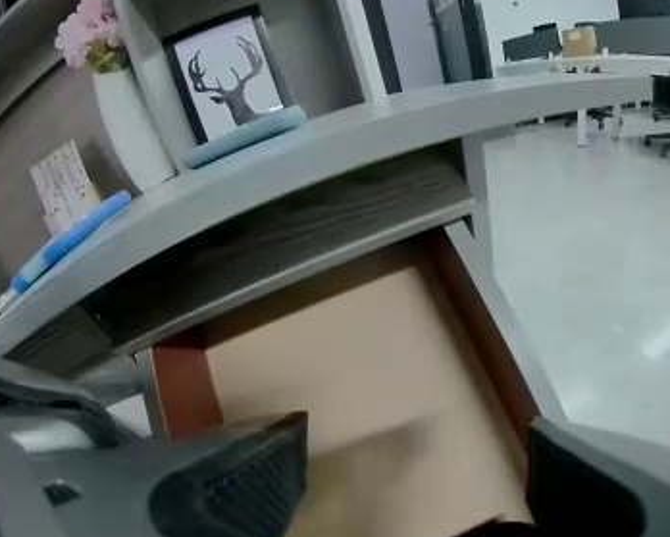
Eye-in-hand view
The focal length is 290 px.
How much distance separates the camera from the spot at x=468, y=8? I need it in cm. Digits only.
226.1
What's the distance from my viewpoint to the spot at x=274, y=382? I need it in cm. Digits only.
18.4
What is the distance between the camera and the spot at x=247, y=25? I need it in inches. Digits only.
14.9
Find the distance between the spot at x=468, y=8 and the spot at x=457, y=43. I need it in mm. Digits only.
440
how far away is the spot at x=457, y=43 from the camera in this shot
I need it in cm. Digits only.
267.0
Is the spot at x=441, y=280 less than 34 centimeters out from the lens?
Yes.
